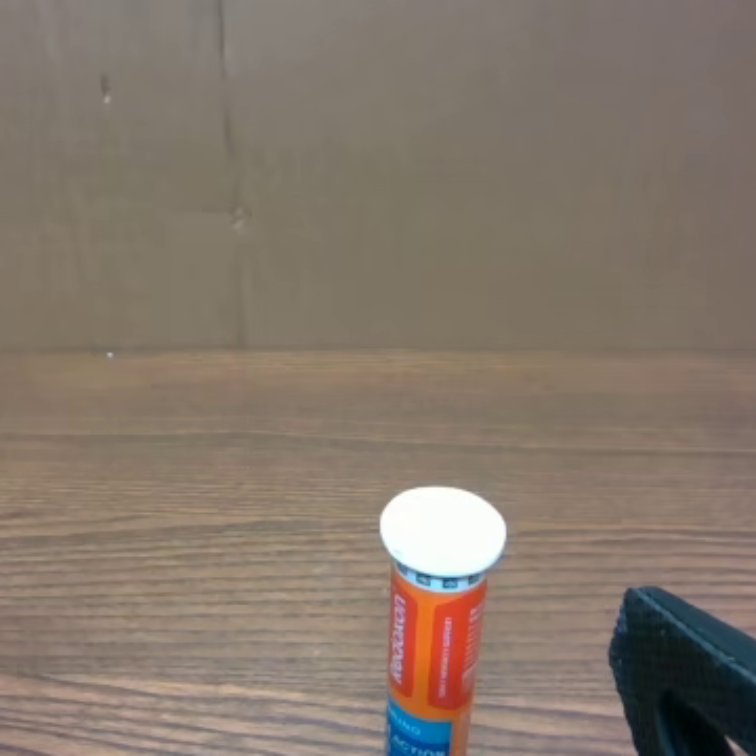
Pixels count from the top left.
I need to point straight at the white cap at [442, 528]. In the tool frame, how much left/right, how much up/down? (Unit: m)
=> 0.046m to the right and 0.049m down
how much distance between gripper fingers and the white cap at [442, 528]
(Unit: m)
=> 0.110m
